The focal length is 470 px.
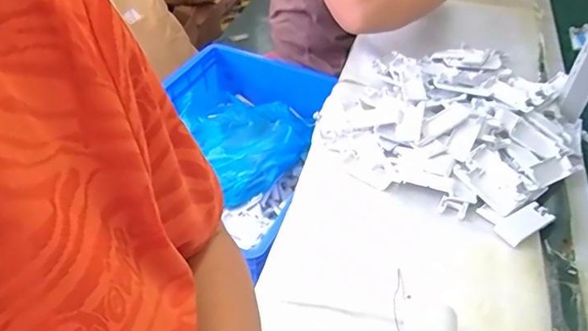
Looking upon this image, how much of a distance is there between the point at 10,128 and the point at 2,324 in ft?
0.221

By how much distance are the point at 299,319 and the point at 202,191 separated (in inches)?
11.84

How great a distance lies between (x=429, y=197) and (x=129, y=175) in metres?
0.553

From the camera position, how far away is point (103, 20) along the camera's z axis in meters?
0.201

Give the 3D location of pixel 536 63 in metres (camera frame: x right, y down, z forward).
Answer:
(0.540, -0.222, 1.044)

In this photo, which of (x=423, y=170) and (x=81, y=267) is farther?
(x=423, y=170)

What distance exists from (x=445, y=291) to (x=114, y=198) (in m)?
0.465

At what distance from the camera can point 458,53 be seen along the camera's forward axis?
0.959m

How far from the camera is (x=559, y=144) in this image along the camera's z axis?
76.8 cm

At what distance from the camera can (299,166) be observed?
3.314 feet

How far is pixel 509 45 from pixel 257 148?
664 millimetres

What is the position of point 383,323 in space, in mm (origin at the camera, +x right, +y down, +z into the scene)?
(108, 189, 541)

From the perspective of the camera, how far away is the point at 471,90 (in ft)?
2.758

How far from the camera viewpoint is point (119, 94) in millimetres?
201

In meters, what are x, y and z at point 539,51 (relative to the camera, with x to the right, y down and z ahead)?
(0.568, -0.258, 1.087)

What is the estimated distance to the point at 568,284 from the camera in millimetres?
596

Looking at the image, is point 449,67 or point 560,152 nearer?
point 560,152

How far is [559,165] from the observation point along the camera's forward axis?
0.736 metres

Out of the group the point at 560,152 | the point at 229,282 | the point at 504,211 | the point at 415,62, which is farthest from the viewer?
the point at 415,62

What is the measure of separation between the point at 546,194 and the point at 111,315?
2.244ft

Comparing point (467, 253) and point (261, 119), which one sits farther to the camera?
point (261, 119)

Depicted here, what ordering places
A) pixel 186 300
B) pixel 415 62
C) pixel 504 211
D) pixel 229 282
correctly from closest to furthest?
1. pixel 186 300
2. pixel 229 282
3. pixel 504 211
4. pixel 415 62

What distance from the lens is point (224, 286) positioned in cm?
30.9
